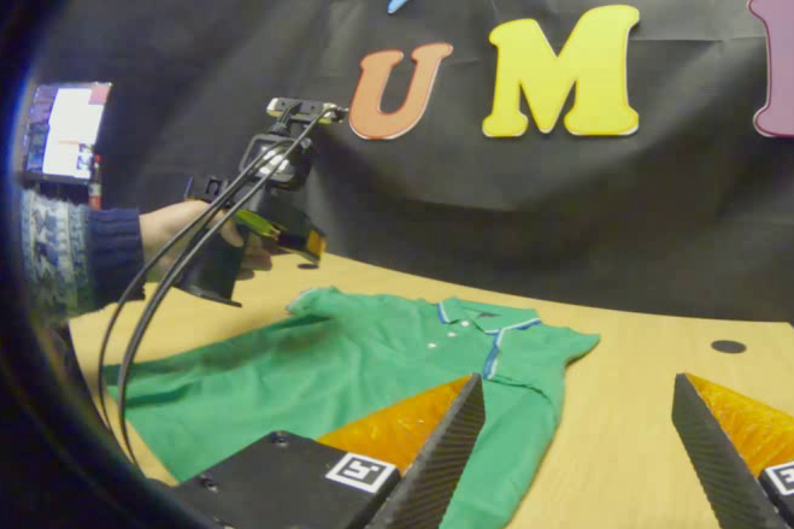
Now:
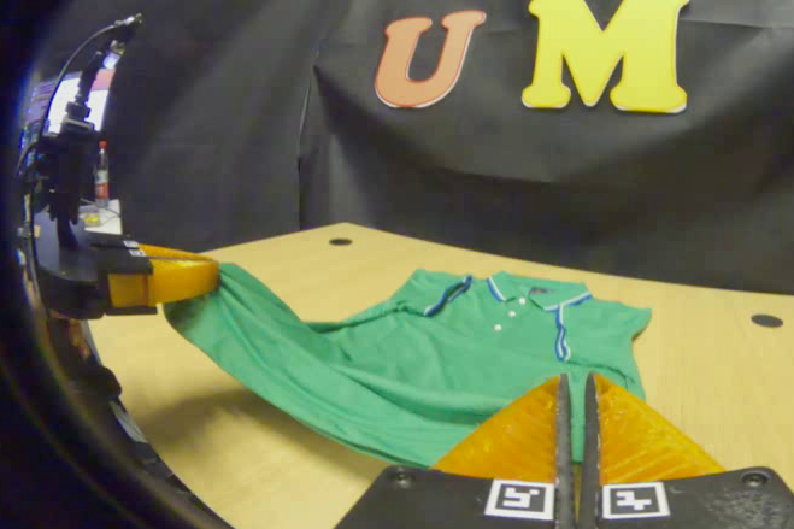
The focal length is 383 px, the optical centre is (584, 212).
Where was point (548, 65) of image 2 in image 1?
[506, 94]
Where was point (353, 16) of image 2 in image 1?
[332, 49]
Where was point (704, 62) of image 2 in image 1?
[656, 80]
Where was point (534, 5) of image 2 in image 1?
[494, 35]
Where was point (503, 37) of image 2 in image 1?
[466, 68]
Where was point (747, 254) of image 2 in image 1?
[712, 279]
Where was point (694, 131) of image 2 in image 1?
[650, 152]
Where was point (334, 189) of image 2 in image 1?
[312, 221]
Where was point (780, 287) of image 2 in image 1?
[750, 314]
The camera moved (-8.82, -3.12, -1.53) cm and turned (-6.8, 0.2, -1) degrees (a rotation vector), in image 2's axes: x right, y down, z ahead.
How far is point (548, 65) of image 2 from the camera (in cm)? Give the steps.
Same point in image 1: (506, 94)
Lens distortion: too large to triangulate
Depth ≈ 76.2 cm
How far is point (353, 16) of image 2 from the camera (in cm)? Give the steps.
Same point in image 1: (332, 49)
Lens distortion: too large to triangulate
Depth ≈ 85.2 cm
